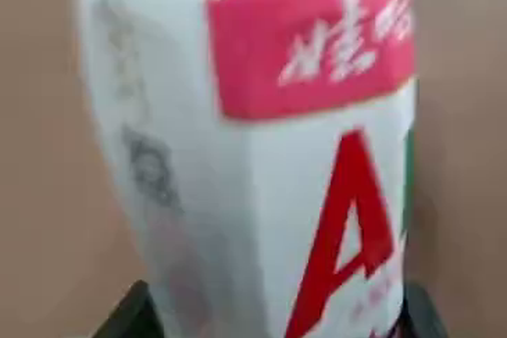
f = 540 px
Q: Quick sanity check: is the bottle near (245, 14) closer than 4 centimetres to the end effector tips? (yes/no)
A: No
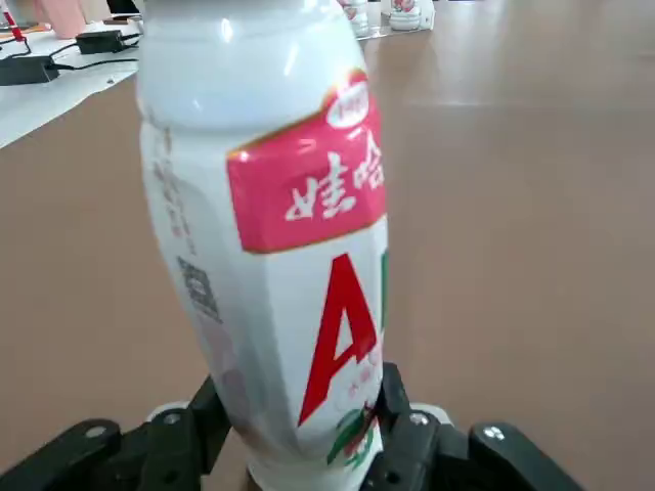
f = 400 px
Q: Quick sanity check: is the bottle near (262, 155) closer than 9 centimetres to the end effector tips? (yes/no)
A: No
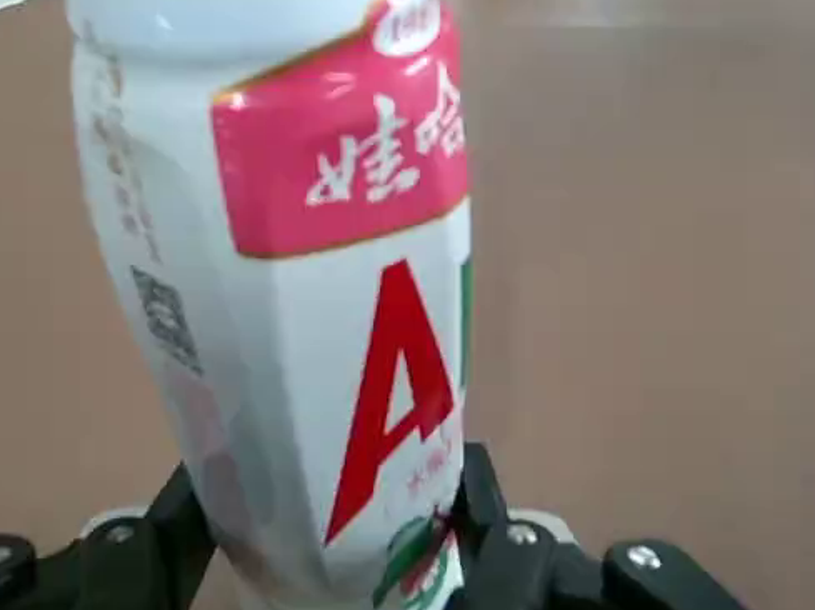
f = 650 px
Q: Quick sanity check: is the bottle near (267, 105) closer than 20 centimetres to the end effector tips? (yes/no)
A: Yes
